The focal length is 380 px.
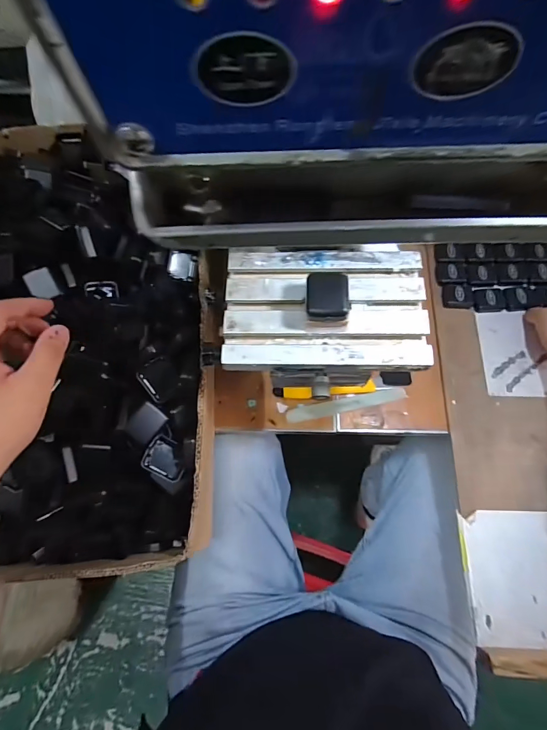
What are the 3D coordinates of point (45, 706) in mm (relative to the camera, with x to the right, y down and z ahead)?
(-597, 893, 987)

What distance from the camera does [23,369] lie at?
0.984ft

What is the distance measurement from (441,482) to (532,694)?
0.717 meters

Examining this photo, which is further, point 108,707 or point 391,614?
point 108,707

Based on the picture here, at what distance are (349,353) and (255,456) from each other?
11.96 inches

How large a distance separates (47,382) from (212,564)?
1.104 ft

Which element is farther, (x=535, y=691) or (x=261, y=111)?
(x=535, y=691)

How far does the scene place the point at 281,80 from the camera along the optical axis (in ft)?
0.289

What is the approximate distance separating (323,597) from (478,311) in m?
0.479

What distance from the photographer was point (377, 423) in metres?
0.547

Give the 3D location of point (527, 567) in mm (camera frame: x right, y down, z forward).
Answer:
(315, 252, 468)

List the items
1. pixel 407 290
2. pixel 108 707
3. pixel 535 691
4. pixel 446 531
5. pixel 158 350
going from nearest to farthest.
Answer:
pixel 407 290
pixel 158 350
pixel 446 531
pixel 535 691
pixel 108 707

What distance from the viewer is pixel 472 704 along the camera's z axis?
0.489 m

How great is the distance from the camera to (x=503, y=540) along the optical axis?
47.9 centimetres

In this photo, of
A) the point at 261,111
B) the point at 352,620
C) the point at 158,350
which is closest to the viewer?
the point at 261,111

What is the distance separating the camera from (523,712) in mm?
869

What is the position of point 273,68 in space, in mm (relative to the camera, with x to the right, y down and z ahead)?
(0, -67, 86)

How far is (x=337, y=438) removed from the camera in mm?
1143

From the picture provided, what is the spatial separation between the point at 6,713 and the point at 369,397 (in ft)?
4.247

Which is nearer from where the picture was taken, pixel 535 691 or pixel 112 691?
pixel 535 691

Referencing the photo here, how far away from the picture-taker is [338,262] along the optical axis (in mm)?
374

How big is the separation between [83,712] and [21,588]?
1.314 feet

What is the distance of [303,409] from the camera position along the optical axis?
0.551 meters
